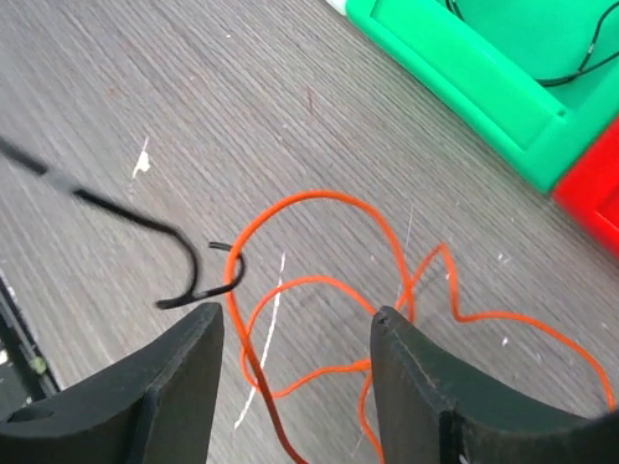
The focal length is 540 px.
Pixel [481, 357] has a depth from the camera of 21.2 centimetres.
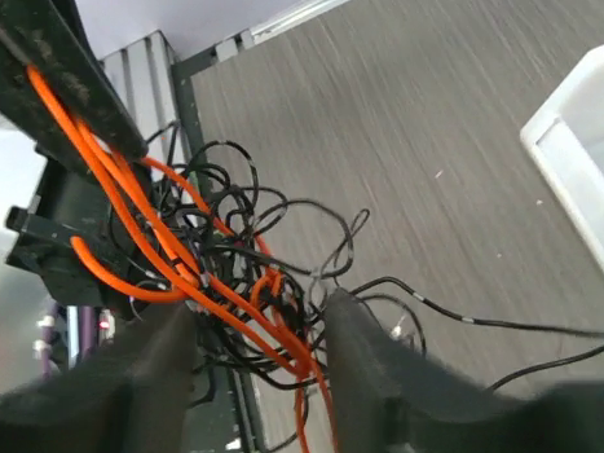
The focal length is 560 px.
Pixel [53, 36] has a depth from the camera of 9.7 centimetres.
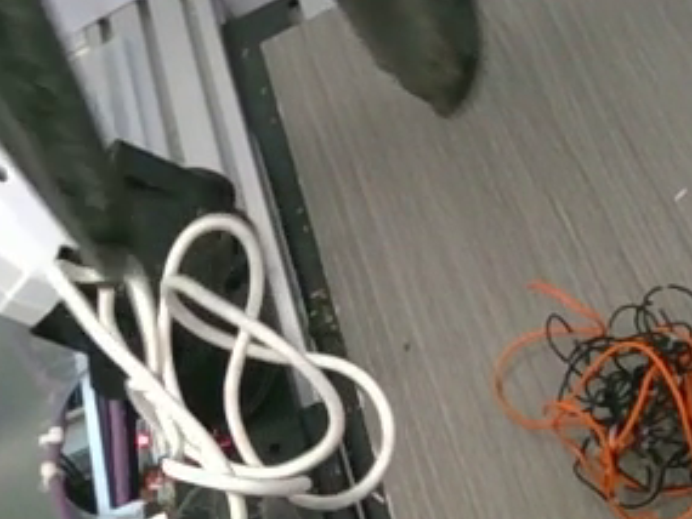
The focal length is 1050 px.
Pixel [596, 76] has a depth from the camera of 54.7 centimetres.
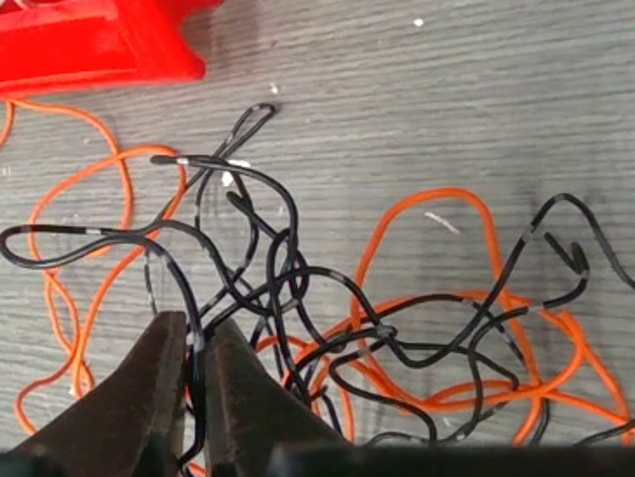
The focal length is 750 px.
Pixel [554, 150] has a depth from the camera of 18.3 centimetres.
